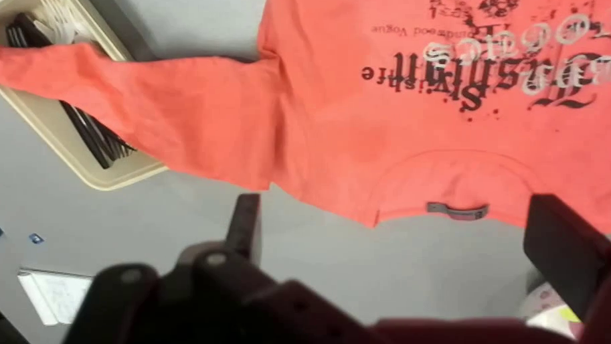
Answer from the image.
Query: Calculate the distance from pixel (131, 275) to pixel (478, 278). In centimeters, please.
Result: Approx. 59.5 cm.
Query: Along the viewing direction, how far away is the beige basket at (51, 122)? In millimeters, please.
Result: Approx. 537 mm.
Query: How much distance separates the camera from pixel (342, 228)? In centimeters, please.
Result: Approx. 61.4 cm.
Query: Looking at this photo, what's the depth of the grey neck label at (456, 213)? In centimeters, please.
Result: Approx. 54.6 cm.
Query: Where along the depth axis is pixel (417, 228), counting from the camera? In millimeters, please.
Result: Approx. 591 mm.
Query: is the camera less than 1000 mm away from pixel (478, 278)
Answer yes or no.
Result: Yes.
